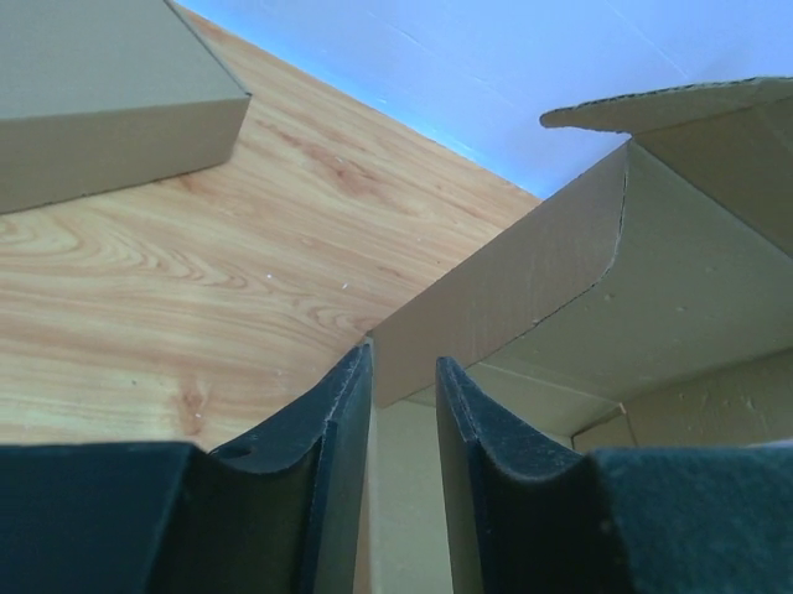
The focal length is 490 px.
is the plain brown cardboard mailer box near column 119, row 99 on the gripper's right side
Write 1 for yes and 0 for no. 0
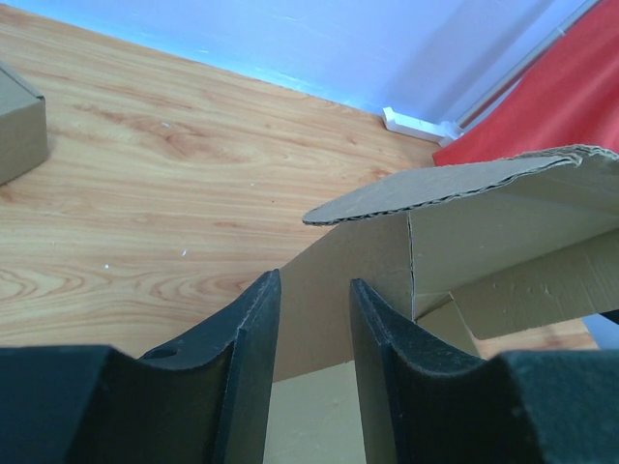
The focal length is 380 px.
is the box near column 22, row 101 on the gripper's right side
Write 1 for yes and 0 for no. 0
